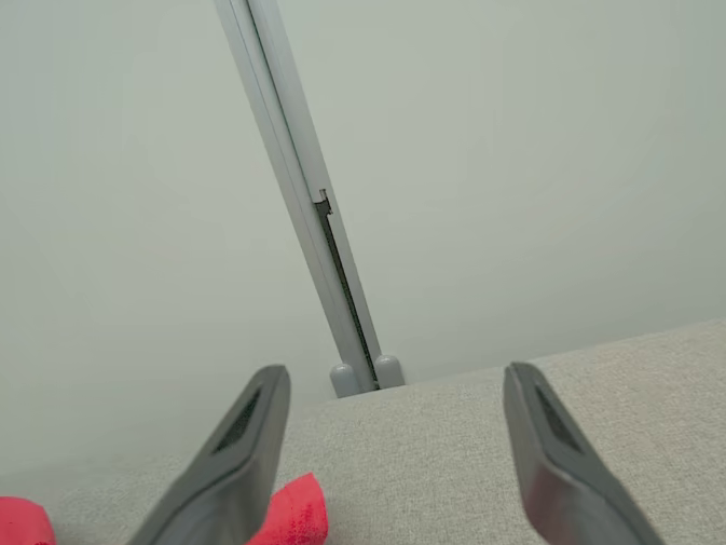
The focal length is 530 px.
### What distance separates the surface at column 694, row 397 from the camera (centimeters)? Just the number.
33.7

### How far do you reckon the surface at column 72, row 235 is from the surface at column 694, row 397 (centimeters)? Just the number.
78.3

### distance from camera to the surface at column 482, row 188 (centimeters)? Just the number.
70.9

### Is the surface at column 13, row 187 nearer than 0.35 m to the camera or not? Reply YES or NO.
NO

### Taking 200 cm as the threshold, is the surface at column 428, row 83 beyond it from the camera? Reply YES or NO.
NO

